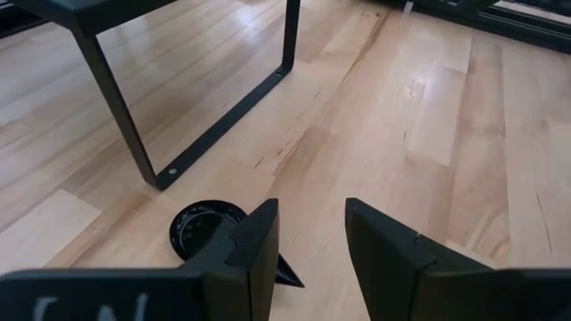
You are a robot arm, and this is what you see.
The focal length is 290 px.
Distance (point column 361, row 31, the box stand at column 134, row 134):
382 millimeters
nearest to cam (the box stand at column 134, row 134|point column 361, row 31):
the box stand at column 134, row 134
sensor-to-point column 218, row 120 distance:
281 millimeters
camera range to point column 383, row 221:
81 millimeters
